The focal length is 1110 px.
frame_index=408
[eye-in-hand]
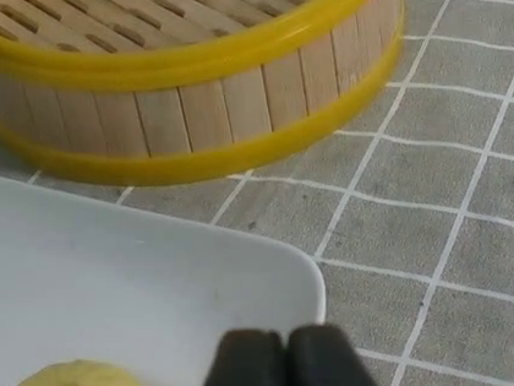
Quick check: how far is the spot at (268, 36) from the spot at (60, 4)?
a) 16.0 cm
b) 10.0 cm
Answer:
a) 16.0 cm
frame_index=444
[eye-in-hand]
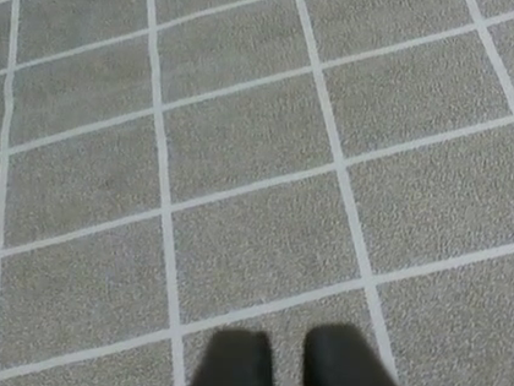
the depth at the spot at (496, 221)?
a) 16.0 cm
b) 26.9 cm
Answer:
b) 26.9 cm
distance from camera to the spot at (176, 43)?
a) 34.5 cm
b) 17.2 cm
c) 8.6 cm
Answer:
a) 34.5 cm
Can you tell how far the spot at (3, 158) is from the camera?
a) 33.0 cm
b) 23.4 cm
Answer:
a) 33.0 cm
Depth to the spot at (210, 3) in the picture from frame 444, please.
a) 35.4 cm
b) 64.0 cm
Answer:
a) 35.4 cm
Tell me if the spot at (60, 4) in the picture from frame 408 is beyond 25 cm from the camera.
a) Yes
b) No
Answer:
a) Yes
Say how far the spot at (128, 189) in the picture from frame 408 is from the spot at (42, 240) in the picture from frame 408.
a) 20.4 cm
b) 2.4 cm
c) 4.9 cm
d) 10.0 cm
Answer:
c) 4.9 cm
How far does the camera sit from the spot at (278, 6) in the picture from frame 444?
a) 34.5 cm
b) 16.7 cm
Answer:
a) 34.5 cm
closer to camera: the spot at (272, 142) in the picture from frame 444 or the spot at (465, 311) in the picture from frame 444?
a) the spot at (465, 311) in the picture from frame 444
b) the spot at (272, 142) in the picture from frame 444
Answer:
a) the spot at (465, 311) in the picture from frame 444
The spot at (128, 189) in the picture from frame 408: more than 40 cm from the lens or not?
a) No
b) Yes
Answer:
b) Yes
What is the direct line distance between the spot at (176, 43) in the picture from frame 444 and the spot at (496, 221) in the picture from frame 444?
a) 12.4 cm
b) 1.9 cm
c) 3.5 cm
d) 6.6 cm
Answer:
a) 12.4 cm
